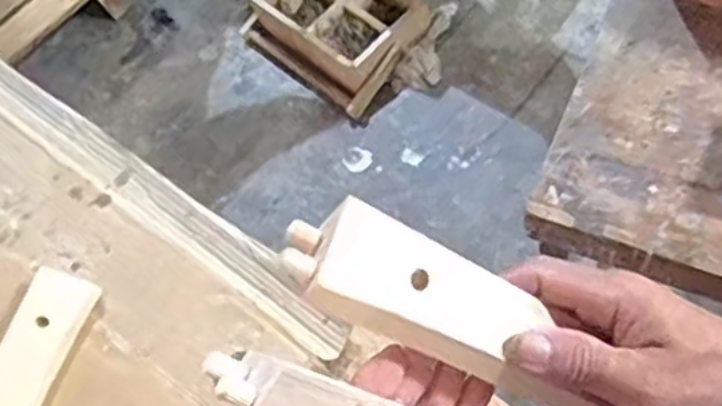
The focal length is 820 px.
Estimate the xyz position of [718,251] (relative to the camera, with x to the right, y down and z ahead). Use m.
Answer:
(0.315, 0.041, 0.682)

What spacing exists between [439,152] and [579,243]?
99.3 centimetres

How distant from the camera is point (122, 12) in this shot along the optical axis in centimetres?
201.8

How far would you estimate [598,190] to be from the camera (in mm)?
731

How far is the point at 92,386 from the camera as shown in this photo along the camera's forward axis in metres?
0.742

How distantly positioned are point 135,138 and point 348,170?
511 millimetres

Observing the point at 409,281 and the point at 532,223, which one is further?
the point at 532,223

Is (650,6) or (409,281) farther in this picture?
(650,6)

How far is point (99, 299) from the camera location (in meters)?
0.778

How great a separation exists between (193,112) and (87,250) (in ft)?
3.693

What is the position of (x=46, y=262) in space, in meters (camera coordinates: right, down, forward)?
(-0.279, 0.058, 0.812)

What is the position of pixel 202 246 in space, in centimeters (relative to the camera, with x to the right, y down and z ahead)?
(-13.9, 4.2, 78.6)

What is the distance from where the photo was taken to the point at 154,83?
77.32 inches

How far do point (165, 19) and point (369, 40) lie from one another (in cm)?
51.5

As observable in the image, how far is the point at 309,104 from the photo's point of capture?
1834 millimetres

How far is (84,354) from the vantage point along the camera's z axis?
756mm

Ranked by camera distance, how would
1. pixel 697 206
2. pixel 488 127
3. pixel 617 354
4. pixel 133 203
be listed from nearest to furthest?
1. pixel 617 354
2. pixel 697 206
3. pixel 133 203
4. pixel 488 127

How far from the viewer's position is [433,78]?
181.6 centimetres

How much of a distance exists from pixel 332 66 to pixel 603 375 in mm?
1495

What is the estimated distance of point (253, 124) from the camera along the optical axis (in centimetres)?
186.1

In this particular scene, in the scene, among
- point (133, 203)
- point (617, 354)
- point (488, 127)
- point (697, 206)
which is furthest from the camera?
point (488, 127)

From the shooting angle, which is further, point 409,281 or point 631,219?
point 631,219

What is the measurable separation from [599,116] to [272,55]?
3.994 feet
